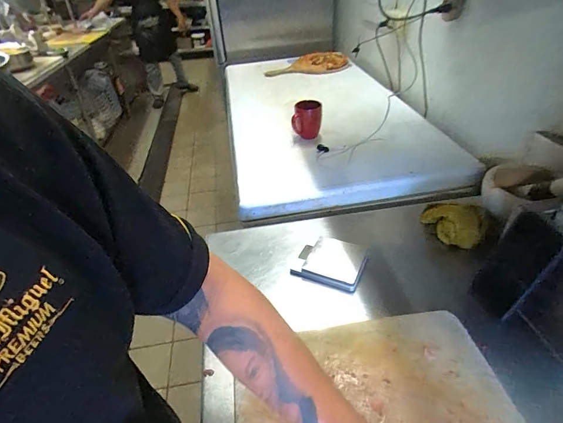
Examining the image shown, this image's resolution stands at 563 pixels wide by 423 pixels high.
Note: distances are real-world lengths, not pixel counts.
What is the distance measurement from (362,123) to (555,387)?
1081 mm

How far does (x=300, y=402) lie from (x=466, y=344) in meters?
0.30

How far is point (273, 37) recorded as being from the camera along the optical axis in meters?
2.58

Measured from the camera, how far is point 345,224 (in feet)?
2.37

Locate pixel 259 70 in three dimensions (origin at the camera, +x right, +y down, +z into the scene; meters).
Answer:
(-0.119, -0.746, 1.786)

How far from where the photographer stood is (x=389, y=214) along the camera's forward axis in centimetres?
75.1

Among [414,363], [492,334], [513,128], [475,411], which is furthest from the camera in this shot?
[513,128]

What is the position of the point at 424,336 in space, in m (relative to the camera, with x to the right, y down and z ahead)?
(0.211, 0.184, 0.495)

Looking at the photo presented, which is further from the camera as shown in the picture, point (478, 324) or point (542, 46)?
point (542, 46)

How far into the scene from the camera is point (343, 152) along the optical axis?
3.017ft

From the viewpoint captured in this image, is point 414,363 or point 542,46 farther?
point 542,46

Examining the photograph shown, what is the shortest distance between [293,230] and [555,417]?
493mm

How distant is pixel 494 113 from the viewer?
116.5 cm

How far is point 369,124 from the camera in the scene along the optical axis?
1316 millimetres

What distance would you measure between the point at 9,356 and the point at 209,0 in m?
2.33

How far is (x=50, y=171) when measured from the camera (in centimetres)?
19.7

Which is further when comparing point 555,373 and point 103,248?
point 555,373

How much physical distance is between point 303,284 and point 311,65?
1.35m

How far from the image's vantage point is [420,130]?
40.57 inches

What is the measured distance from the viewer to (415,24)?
94.5 cm

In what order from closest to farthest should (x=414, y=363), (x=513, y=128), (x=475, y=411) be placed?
(x=475, y=411), (x=414, y=363), (x=513, y=128)

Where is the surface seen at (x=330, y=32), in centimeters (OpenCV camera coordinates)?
(31.0, -112.4, 210.8)

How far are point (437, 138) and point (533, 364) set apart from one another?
0.69 metres
